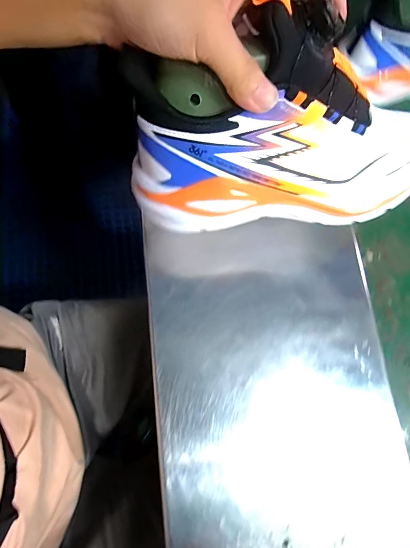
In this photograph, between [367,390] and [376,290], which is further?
[376,290]

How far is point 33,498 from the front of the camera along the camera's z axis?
30.3 centimetres

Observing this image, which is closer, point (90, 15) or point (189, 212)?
point (90, 15)

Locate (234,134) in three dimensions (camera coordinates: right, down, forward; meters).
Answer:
(0.020, -0.095, 0.227)

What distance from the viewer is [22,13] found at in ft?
0.609

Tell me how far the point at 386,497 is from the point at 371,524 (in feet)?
0.089

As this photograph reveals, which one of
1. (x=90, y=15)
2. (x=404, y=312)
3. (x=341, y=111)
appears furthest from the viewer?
(x=404, y=312)

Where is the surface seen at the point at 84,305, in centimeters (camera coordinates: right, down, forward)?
(-19.1, 5.1, 50.4)

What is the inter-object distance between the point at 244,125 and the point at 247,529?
333 mm

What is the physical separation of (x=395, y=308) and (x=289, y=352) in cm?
15.0

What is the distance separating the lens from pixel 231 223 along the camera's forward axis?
28.2 centimetres

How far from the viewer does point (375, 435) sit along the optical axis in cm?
29.5

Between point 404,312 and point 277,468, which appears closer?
point 277,468

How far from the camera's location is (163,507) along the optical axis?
0.897ft

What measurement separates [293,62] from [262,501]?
346 mm

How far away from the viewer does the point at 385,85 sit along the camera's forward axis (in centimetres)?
42.2

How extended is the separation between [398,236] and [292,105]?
0.256 metres

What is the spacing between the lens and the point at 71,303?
1.682ft

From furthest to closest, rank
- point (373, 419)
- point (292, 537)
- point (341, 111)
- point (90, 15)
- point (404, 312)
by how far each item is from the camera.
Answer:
point (404, 312), point (373, 419), point (292, 537), point (341, 111), point (90, 15)

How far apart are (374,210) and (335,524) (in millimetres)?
285

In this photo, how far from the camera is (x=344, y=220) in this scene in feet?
0.938

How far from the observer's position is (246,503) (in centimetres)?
27.8

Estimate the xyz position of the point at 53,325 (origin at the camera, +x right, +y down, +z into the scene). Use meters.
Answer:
(-0.222, 0.076, 0.461)
